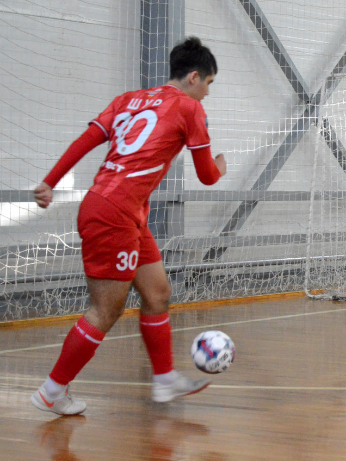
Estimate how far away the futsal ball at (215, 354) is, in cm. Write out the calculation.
Opposite edges: (190, 352), (235, 352)
Real size ≈ 18.2 cm
Size in pixels = 235 - 190 = 45 px
Focal length ≈ 1490 px
Distance = focal length · real size / size in pixels = 1490 · 18.2 / 45 = 602.6 cm
